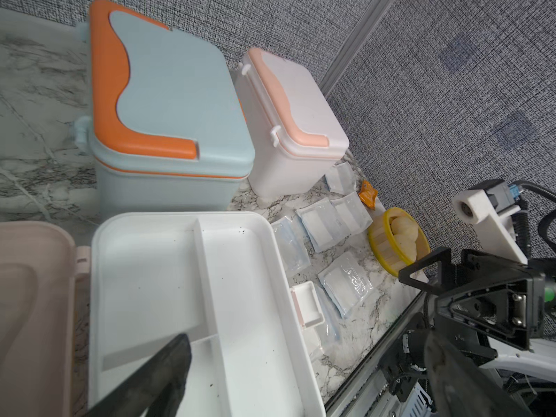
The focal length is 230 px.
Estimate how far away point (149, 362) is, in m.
0.075
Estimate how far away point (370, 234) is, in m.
0.584
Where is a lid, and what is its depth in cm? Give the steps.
Pixel: (168, 118)
Endpoints: (92, 89), (233, 89)
Span in pixels = 233 - 92 = 141 px
Physical span ≈ 14.6 cm
Distance = focal length * physical span / span in pixels = 230 * 14.6 / 141 = 23.8 cm
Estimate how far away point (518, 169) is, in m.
0.558
